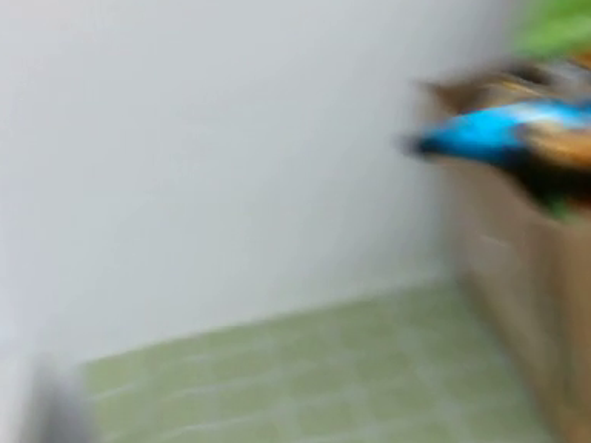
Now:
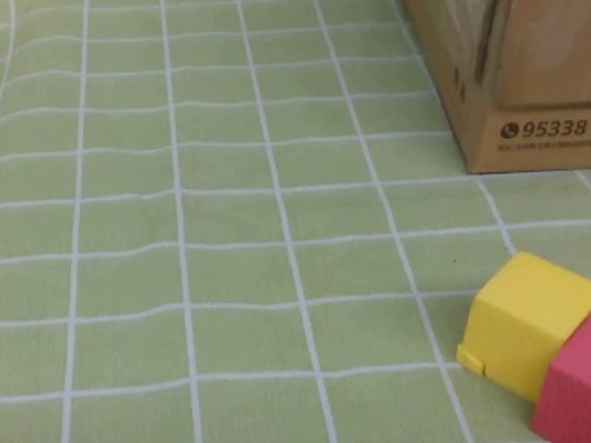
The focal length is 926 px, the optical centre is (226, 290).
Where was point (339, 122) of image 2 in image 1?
[444, 438]
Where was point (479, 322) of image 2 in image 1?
out of view
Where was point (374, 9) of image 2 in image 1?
[450, 313]
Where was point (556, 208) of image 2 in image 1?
out of view
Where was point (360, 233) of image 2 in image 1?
out of view
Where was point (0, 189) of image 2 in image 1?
out of view
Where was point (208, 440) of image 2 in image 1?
out of view
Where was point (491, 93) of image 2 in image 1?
[579, 414]
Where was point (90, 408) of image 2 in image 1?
out of view
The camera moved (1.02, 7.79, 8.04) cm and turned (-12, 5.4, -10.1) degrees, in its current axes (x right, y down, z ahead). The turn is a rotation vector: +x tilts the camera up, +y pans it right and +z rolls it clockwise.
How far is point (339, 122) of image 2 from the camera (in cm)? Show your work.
In image 1: (444, 438)
Lens distortion: small
Without the rotation = (444, 438) rotated by (12, -5.4, 10.1) degrees = (340, 270)
Disparity in y = 270 - 122 = 148 px
Pixels from centre = 270 - 290 = -20 px
Depth = (focal length * move down - pixels from centre * move ahead) / disparity = (926 * 7.79 - (-20) * 8.04) / 148 = (7213.54 - (-160.8)) / 148 = 7374.34 / 148 = 49.8 cm
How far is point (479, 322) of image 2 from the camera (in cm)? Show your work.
In image 1: out of view, so can't triangulate
Depth by eye ≈ 34.7 cm
